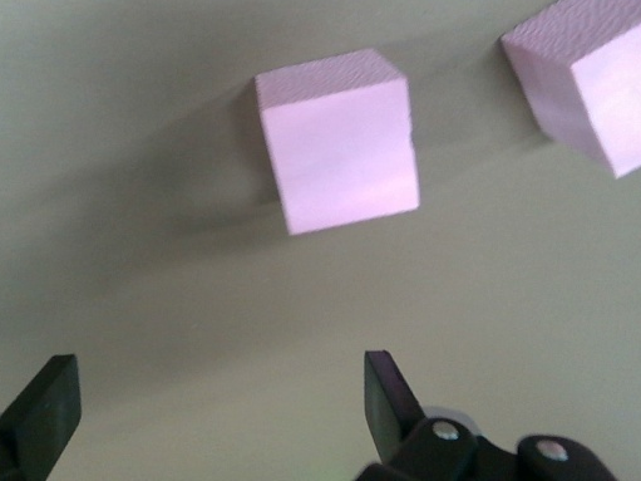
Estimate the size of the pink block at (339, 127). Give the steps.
Physical size ≈ 8.0 cm
Edges: (325, 59), (359, 220)
Size in the image = √((359 − 325)² + (220 − 59)²) = 165 px
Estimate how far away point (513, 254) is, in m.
0.30
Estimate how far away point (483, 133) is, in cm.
26.7
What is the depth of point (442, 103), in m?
0.26
